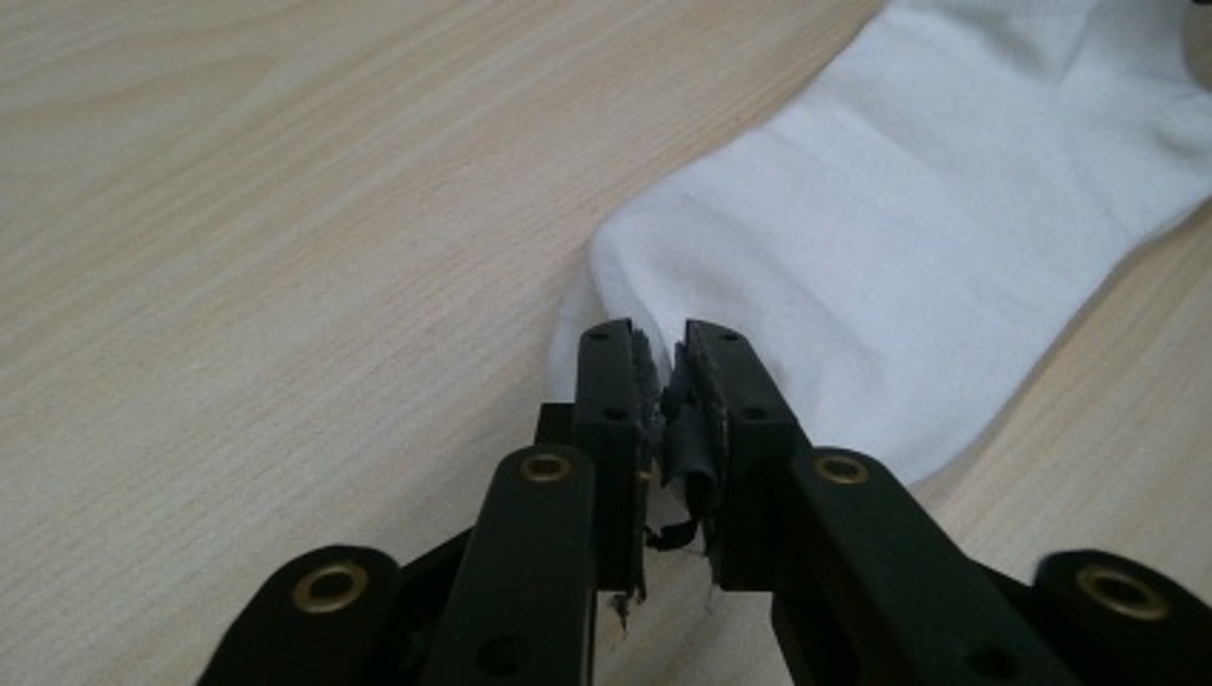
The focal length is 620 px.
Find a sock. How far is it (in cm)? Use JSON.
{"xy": [919, 241], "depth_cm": 13.1}
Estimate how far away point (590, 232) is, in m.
0.143
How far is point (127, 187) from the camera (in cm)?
13.8
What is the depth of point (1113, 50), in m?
0.157
